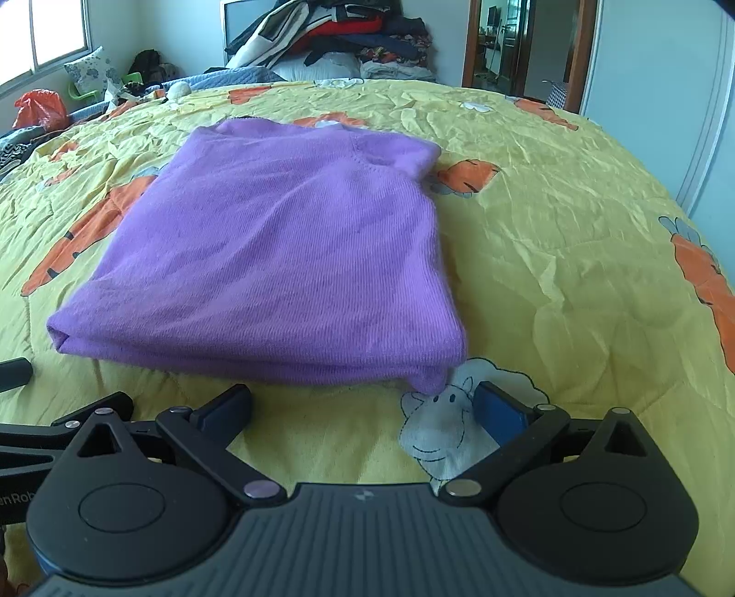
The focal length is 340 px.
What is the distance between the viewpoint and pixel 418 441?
0.13 metres

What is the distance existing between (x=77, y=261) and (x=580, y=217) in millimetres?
436

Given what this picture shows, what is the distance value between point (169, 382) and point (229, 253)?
0.08m

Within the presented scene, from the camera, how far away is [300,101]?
19.40 inches

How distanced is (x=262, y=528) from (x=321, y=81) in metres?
0.77

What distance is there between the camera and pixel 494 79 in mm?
3192

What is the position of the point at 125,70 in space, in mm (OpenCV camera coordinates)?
(-1895, -1886, 1724)

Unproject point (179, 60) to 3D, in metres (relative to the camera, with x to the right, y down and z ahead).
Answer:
(-1.532, -2.051, 1.983)

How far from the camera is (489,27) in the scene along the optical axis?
279.7 cm

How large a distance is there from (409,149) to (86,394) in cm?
28.8

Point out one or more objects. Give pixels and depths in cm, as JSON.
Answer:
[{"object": "folded purple knit garment", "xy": [280, 256], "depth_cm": 18.2}, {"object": "yellow carrot-print bedspread", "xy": [573, 256], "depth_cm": 21.0}]

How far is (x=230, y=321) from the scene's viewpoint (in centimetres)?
14.4

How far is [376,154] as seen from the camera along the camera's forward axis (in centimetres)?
25.6

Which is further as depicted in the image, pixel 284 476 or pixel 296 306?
pixel 296 306

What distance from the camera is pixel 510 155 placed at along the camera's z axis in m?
0.33

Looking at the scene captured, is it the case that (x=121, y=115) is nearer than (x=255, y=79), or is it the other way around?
(x=121, y=115)

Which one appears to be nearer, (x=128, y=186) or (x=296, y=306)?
(x=296, y=306)

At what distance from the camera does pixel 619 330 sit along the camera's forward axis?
0.16 m
